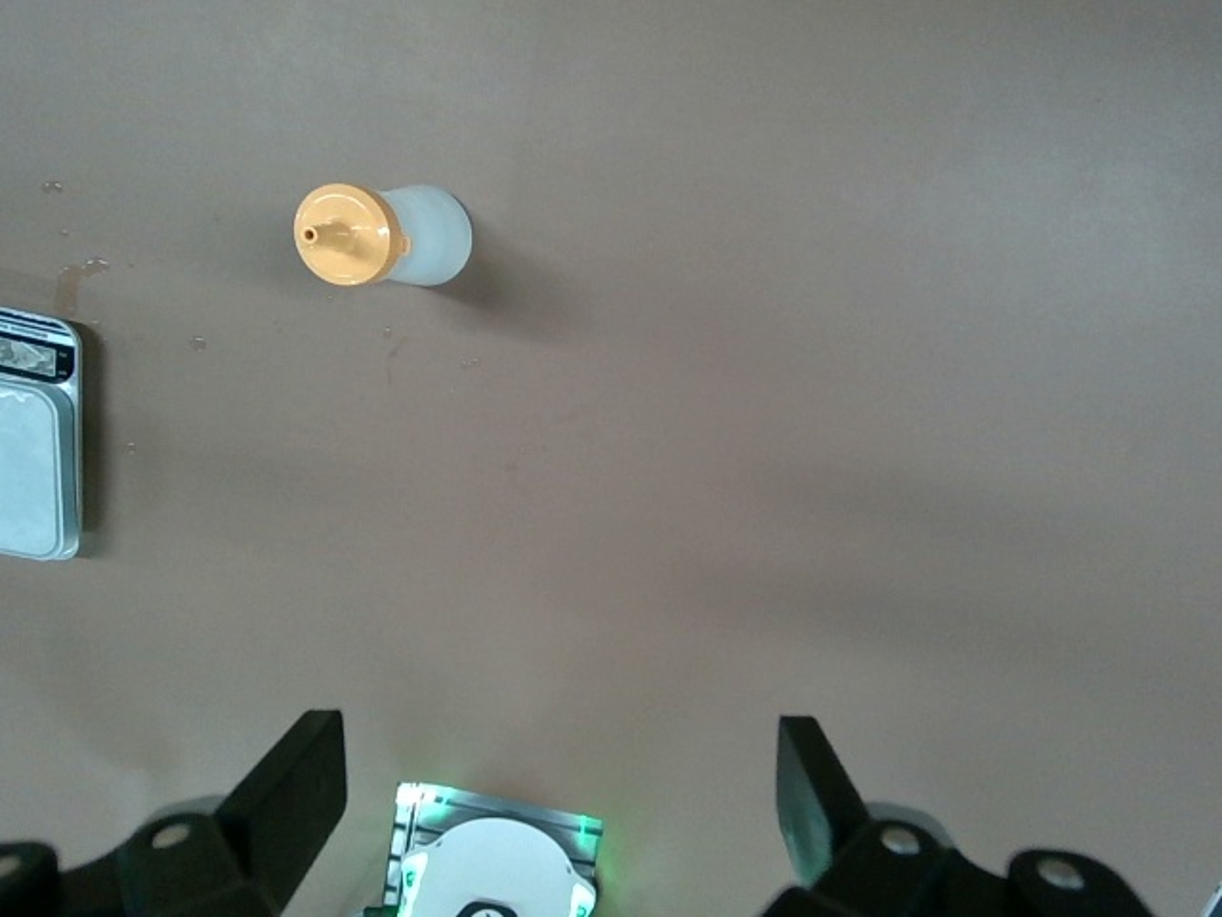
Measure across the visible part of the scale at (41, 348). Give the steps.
Real size: about 19.5 cm
Edges: (41, 316), (41, 558)
Size in the image = 558 - 316 = 242 px
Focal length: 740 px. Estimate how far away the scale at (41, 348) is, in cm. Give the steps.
Distance from the camera = focal length * real size / size in the image = 740 * 19.5 / 242 = 59.6 cm
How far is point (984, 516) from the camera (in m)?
0.59
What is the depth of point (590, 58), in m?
0.51
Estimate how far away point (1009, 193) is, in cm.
52.3
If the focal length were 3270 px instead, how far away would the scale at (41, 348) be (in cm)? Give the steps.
Distance from the camera = focal length * real size / size in the image = 3270 * 19.5 / 242 = 263.5 cm
